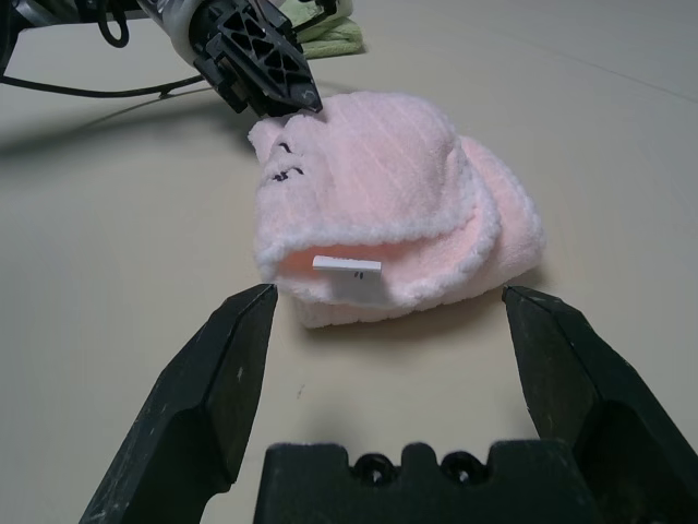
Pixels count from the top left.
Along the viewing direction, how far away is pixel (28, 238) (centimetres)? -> The camera is 23.4 cm from pixel (28, 238).
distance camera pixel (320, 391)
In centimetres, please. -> 16.7 cm.
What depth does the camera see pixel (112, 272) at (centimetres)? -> I'd estimate 21.5 cm.
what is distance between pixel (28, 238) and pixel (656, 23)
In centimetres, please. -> Approximately 83.2 cm.
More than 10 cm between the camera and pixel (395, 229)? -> yes
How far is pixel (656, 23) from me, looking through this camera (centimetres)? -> About 63.7 cm from the camera.
